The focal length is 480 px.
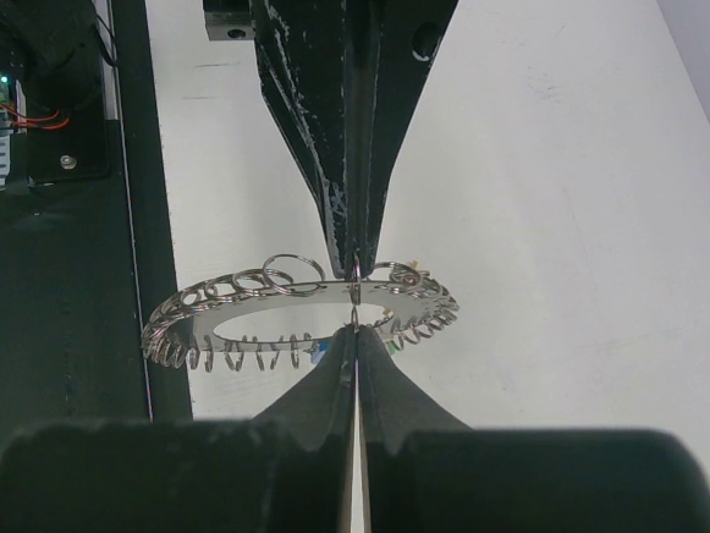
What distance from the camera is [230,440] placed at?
3.3cm

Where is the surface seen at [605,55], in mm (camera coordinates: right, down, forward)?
(337, -283, 641)

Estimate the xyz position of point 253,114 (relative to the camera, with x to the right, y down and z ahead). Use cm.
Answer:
(-10.8, -16.2, 51.5)

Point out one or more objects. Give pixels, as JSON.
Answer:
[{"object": "keyring", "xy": [262, 314]}]

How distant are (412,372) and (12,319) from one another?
1.181 feet

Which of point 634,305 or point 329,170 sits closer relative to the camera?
point 329,170

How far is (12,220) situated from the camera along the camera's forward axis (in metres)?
0.433

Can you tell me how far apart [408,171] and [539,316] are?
0.212 meters

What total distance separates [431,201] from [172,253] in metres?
0.274

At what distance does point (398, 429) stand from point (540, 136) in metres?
0.583

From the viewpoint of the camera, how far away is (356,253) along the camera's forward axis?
15.9cm

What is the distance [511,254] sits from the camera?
52.4cm

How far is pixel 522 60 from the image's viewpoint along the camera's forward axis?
0.611m

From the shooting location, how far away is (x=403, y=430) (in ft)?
0.238

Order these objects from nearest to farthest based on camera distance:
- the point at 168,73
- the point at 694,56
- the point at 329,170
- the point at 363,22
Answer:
the point at 363,22 < the point at 329,170 < the point at 168,73 < the point at 694,56

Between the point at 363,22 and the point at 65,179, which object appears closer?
the point at 363,22

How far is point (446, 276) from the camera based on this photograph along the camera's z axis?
50.2cm

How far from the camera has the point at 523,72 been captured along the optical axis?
606 mm
